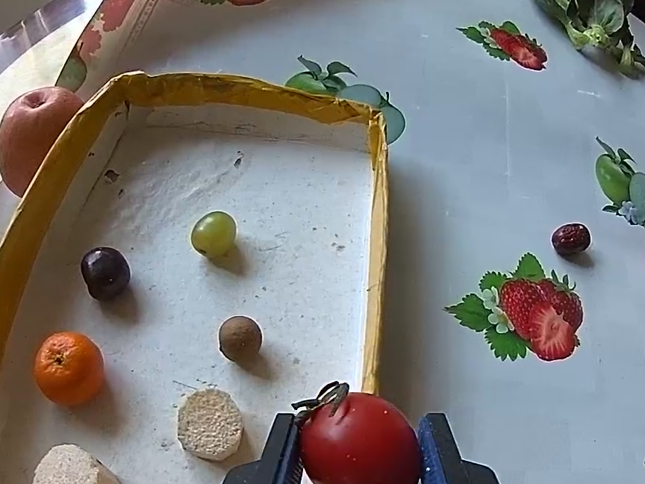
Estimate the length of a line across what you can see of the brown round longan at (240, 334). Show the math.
True size ≈ 2.4 cm
Opposite edges: (240, 315), (240, 365)
Size in pixels = 365 − 315 = 50 px
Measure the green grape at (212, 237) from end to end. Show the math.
True size ≈ 2.6 cm
Opposite edges: (201, 254), (228, 214)
Size in pixels = √((228 − 201)² + (254 − 214)²) = 48 px
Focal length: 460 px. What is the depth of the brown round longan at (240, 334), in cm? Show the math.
Depth = focal length × true size ÷ size in pixels = 460 × 2.4 ÷ 50 = 22.1 cm
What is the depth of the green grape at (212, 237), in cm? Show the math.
Depth = focal length × true size ÷ size in pixels = 460 × 2.6 ÷ 48 = 24.9 cm
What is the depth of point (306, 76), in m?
0.313
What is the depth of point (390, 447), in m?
0.108
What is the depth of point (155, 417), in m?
0.202
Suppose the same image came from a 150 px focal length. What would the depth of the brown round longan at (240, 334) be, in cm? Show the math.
Depth = focal length × true size ÷ size in pixels = 150 × 2.4 ÷ 50 = 7.2 cm
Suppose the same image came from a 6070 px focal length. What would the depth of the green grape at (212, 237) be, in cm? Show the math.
Depth = focal length × true size ÷ size in pixels = 6070 × 2.6 ÷ 48 = 328.8 cm
